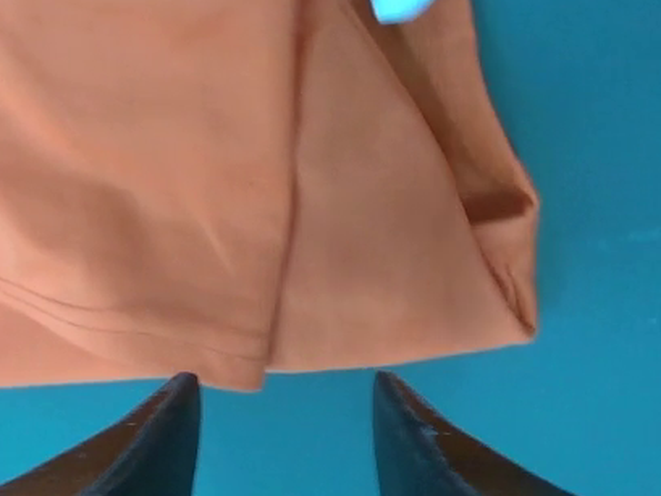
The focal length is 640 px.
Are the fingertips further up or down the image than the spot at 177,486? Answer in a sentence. The fingertips are further up in the image.
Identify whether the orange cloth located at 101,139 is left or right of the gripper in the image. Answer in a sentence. The orange cloth located at 101,139 lies to the gripper's left.
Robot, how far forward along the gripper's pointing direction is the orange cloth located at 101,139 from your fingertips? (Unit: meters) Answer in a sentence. Along the tool axis, the orange cloth located at 101,139 sits beyond the tool tip by 0.06 m.
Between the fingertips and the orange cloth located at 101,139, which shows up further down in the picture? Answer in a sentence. The fingertips are further down in the picture.
